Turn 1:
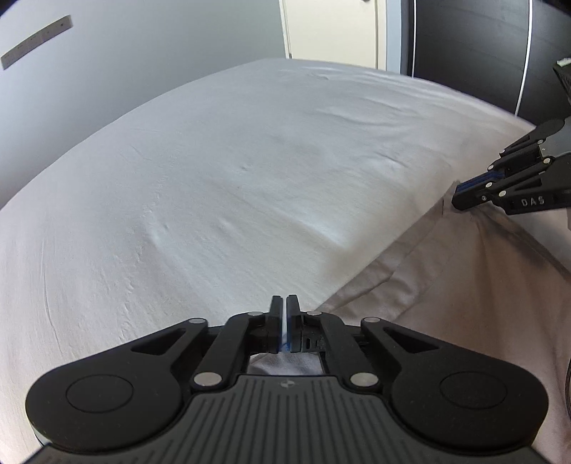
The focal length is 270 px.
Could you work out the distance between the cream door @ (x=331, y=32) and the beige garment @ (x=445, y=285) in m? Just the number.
1.859

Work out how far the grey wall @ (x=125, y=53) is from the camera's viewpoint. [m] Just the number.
0.987

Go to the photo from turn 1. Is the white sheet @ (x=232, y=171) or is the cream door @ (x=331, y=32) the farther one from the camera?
cream door

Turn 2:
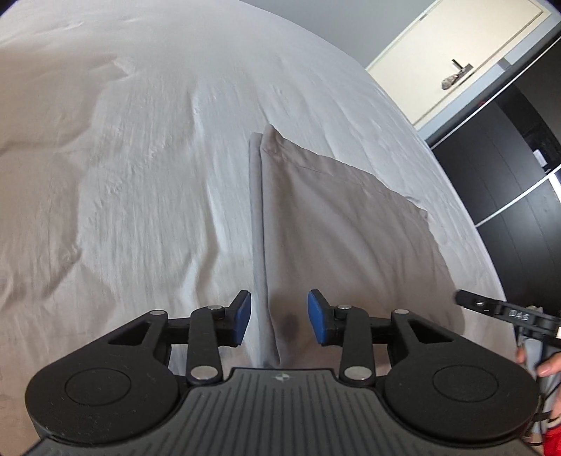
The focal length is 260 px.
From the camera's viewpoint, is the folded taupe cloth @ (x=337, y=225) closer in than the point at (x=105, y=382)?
No.

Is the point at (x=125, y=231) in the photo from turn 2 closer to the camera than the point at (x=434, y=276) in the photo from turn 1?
Yes.

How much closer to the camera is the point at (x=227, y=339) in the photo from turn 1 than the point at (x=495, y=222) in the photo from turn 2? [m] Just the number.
1.248

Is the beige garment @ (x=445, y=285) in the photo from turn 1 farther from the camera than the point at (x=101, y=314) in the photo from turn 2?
Yes.

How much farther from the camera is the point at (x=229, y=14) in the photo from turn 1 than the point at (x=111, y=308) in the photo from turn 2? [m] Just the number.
1.120

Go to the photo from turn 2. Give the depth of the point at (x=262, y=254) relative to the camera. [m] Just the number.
0.231

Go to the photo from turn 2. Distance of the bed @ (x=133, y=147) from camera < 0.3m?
Yes.

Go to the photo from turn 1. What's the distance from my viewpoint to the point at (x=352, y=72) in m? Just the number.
0.652

